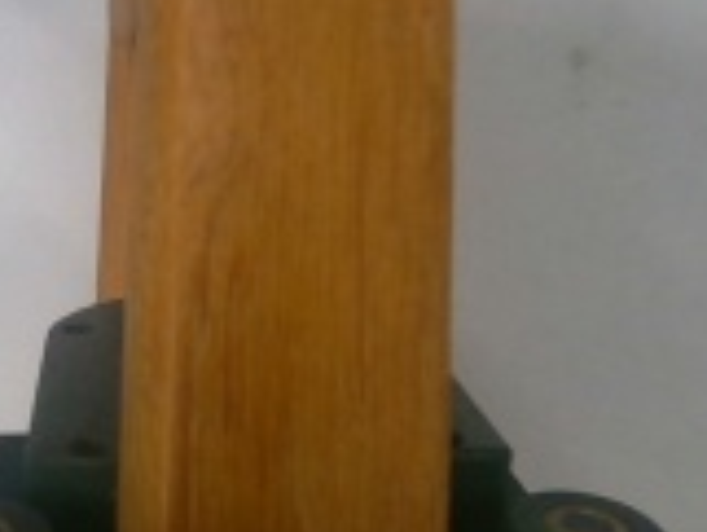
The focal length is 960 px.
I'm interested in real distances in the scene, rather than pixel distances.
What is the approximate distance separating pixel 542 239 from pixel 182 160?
12.1 cm

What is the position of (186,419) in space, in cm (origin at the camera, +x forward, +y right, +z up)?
(6.6, -1.2, -1.1)

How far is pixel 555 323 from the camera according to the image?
178mm

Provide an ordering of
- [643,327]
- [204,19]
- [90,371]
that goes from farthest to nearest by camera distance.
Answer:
[643,327] > [90,371] > [204,19]

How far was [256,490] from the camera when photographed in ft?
0.22

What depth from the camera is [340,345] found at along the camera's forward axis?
0.229 feet

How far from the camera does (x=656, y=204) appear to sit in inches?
7.03

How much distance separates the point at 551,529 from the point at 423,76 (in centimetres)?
3.6

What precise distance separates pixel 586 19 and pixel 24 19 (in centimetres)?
11.5

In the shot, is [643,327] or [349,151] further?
[643,327]

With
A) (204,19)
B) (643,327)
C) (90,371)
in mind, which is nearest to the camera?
(204,19)

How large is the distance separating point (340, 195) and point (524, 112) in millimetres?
120

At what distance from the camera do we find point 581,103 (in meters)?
0.18

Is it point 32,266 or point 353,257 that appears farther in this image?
point 32,266

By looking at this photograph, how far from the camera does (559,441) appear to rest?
0.17m

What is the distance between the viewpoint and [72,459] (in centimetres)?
7.9

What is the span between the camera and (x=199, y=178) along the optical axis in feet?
0.22

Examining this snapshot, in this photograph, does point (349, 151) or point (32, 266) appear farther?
point (32, 266)

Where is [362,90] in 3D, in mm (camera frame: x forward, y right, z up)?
(71, 0, 13)

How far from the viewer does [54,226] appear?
0.643ft

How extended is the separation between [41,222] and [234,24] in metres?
0.14

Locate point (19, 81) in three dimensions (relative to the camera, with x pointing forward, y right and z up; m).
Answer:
(0.203, -0.073, 0.041)

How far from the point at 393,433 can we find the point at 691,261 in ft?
0.39
